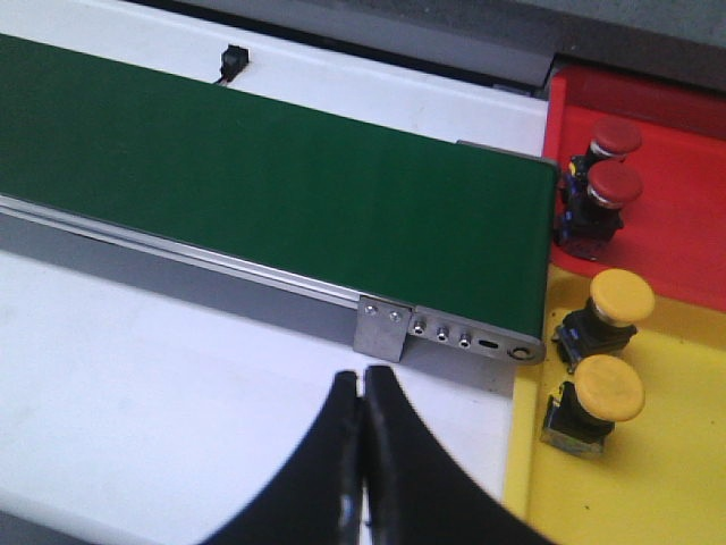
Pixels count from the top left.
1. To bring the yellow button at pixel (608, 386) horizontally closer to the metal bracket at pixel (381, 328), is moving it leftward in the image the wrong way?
no
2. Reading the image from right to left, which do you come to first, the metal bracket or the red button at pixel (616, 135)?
the red button
